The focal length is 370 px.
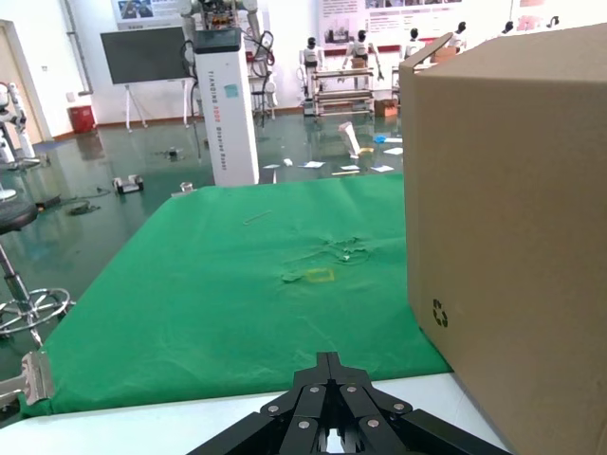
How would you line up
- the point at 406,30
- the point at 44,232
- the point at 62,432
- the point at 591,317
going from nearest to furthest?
the point at 591,317
the point at 62,432
the point at 44,232
the point at 406,30

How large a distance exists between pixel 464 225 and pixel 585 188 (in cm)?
10.4

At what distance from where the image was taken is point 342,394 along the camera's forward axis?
0.402ft

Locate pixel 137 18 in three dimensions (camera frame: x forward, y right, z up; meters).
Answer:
(5.523, -2.458, 3.110)

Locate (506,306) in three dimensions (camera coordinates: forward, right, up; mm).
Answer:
(236, 132, -52)

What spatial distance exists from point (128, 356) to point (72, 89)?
686.6cm

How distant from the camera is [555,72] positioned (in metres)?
0.178

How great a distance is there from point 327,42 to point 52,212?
4412 millimetres

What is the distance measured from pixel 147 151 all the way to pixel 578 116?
526.5cm

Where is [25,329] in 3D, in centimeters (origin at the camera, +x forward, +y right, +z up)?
(163.0, -122.2, -46.0)

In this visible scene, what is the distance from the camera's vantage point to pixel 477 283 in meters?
0.266

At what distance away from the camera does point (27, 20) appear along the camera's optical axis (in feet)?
16.629

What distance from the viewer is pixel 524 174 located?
200mm

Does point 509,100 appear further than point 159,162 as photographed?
No

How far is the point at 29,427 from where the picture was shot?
31.8cm

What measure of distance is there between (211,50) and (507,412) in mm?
2581

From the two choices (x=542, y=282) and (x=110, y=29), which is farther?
(x=110, y=29)

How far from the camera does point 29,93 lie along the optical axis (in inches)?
208.03

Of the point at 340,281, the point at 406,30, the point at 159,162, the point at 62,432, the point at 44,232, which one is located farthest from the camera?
the point at 406,30

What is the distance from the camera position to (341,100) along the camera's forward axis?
18.701ft

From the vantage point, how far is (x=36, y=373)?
354mm

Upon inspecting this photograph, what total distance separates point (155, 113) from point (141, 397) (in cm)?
677.2

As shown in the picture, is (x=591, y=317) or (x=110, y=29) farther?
(x=110, y=29)
